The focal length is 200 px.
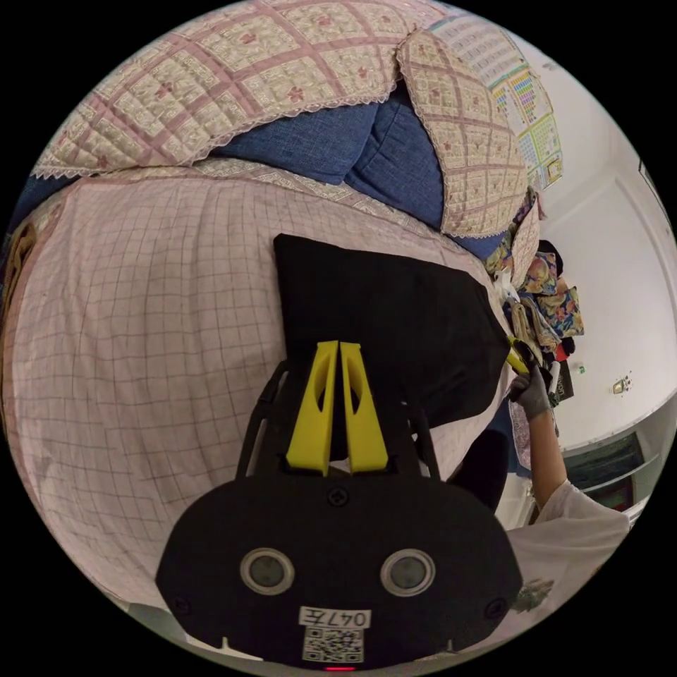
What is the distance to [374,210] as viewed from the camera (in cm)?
81.0

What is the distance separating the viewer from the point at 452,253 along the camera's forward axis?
1154mm

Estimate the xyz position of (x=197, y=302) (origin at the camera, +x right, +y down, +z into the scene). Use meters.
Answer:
(-0.269, -0.080, 0.310)

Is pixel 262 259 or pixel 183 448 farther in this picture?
pixel 262 259

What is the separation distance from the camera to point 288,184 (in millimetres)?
578

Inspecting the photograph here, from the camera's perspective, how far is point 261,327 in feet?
1.18

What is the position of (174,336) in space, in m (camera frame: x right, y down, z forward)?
(-0.290, -0.017, 0.272)

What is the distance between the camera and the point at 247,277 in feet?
1.23

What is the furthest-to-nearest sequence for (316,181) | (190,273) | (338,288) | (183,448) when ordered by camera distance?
(316,181)
(338,288)
(190,273)
(183,448)

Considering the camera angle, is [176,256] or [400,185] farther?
[400,185]

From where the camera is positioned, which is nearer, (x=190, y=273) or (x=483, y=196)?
(x=190, y=273)

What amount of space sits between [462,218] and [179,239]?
4.691ft

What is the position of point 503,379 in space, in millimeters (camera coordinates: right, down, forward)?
(1006, 209, 989)

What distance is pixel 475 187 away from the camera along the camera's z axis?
81.6 cm

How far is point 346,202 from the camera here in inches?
28.19

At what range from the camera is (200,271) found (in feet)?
1.07

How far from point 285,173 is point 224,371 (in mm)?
790

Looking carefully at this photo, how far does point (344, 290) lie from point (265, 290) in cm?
18.9

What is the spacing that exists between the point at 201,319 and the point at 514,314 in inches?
94.15

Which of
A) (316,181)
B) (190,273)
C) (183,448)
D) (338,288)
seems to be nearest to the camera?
(183,448)

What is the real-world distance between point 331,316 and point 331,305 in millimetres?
29

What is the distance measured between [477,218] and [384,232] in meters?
0.87

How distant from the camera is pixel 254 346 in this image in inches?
13.53
